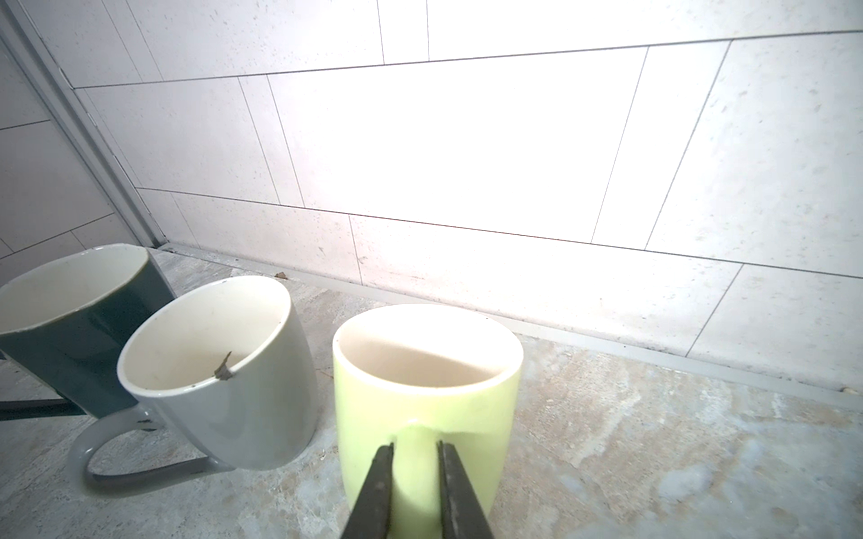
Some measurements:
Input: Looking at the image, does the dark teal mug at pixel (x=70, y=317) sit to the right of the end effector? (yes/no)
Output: no
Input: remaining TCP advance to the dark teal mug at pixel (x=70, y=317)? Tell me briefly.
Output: The dark teal mug at pixel (x=70, y=317) is 77 millimeters ahead.
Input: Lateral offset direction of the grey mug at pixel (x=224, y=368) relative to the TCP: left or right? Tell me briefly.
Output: Looks like left.
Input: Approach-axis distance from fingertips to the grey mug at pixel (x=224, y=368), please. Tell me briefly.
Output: The grey mug at pixel (x=224, y=368): 44 millimeters.
